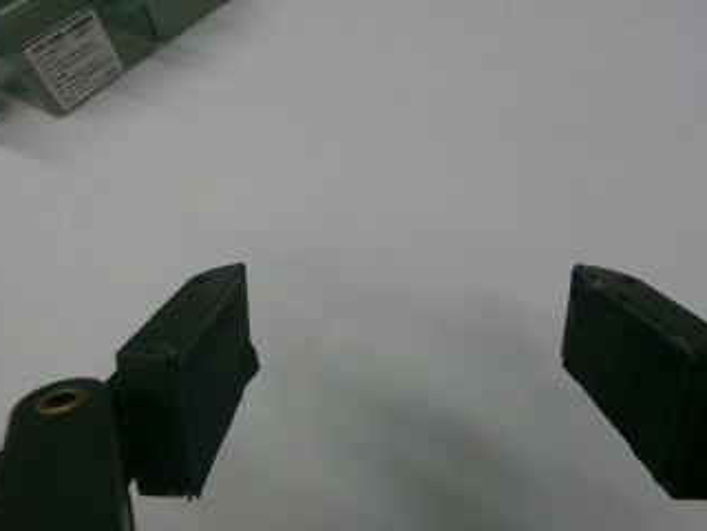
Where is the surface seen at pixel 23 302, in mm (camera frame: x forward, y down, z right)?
(161, 12, -109)

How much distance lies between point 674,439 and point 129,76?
25.1 centimetres

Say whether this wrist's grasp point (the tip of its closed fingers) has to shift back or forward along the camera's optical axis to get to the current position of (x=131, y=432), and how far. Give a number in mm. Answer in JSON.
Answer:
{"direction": "back", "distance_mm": 46}

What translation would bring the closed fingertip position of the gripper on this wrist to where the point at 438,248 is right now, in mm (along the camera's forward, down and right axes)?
(49, -12, 17)

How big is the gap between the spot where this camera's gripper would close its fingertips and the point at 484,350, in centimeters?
4.2

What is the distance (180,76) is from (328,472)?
191 millimetres

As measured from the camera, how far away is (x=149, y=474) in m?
0.068

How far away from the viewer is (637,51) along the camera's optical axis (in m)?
0.215

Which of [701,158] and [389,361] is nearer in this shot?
[389,361]

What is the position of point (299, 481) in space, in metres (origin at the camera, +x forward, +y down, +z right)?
(0.123, 0.055, -0.014)

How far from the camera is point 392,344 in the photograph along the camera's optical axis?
14.2 cm

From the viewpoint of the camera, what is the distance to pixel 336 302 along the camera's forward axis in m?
0.152

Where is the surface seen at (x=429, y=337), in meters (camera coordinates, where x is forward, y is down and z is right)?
(0.143, 0.021, 0.023)

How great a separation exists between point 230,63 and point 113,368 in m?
0.157

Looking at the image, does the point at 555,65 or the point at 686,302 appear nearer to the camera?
the point at 686,302

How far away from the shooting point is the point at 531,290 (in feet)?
0.490

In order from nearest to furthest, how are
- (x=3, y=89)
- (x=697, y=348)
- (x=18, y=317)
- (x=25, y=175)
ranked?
(x=697, y=348) < (x=18, y=317) < (x=25, y=175) < (x=3, y=89)

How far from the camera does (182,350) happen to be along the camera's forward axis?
6.6 centimetres

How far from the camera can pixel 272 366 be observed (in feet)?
0.464

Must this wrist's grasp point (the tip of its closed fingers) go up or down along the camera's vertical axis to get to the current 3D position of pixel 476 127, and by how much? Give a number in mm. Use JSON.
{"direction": "up", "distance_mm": 62}

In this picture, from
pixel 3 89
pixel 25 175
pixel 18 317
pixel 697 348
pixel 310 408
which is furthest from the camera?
pixel 3 89

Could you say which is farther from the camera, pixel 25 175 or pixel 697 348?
pixel 25 175

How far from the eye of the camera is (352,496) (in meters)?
0.120

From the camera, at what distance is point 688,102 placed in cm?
19.3

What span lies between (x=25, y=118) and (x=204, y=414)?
0.690 feet

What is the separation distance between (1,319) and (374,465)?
12.9 centimetres

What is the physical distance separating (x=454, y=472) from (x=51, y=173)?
18.7 centimetres
